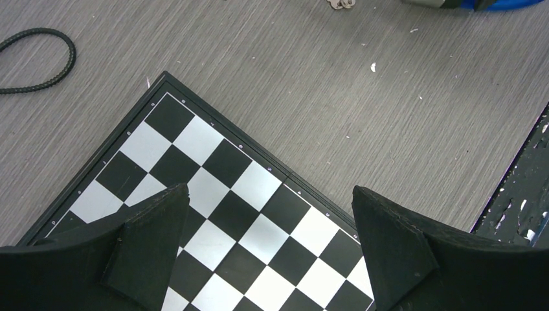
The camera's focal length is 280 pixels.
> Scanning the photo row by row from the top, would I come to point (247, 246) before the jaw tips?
no
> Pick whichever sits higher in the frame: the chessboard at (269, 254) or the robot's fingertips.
the robot's fingertips
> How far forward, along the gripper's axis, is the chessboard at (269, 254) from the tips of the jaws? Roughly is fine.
0.02 m
